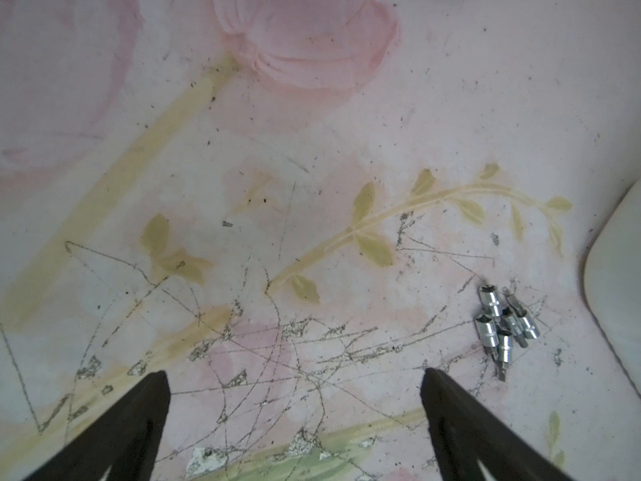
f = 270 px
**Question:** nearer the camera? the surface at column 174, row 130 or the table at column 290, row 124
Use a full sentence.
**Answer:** In the depth comparison of the surface at column 174, row 130 and the table at column 290, row 124, the closer one is the surface at column 174, row 130.

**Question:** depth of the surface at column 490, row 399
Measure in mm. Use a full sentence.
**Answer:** The z-distance from the camera to the surface at column 490, row 399 is 208 mm.

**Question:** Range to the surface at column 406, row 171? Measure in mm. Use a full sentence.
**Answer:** From where the picture was taken, the surface at column 406, row 171 is about 175 mm away.

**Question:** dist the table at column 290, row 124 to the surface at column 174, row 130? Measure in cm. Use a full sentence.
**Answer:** A straight line from the table at column 290, row 124 to the surface at column 174, row 130 would be 5.9 cm long.

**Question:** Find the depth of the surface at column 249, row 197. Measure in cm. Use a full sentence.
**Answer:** The surface at column 249, row 197 lies at roughly 13.9 cm from the camera.

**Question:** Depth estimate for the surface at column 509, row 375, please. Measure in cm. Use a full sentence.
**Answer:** From where the picture was taken, the surface at column 509, row 375 is about 21.5 cm away.

